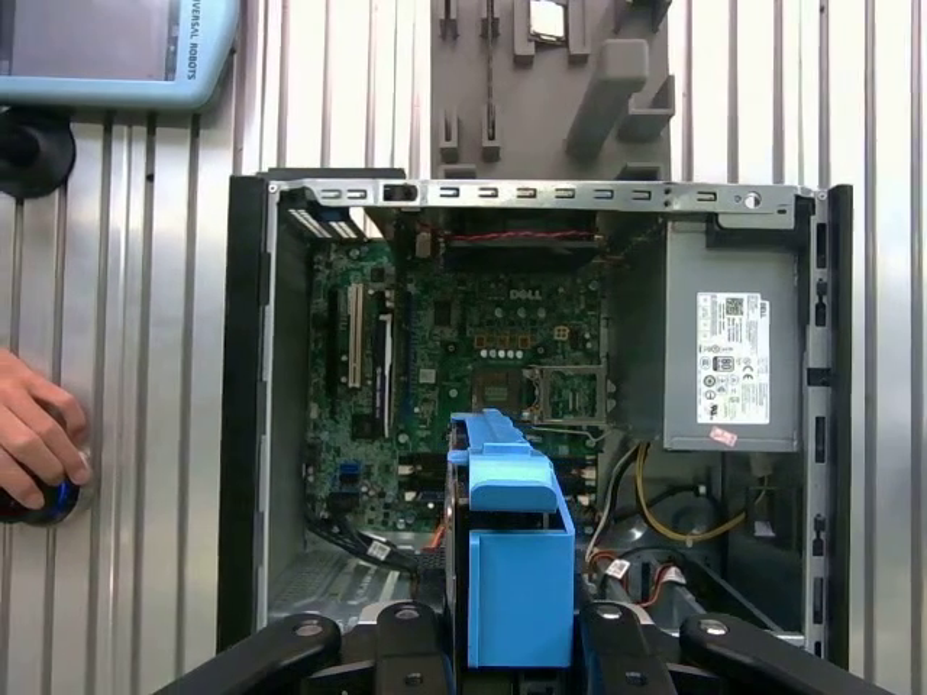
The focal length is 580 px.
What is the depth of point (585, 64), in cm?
49.9
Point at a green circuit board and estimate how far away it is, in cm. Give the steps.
Location: (416, 343)
Edges: (310, 384), (596, 390)
Size in the image = √((596 - 310)² + (390 - 384)²) = 286 px
Real size ≈ 23.9 cm
Distance = focal length · real size / size in the image = 580 · 23.9 / 286 = 48.5 cm
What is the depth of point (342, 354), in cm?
48.2
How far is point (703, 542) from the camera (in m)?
0.472
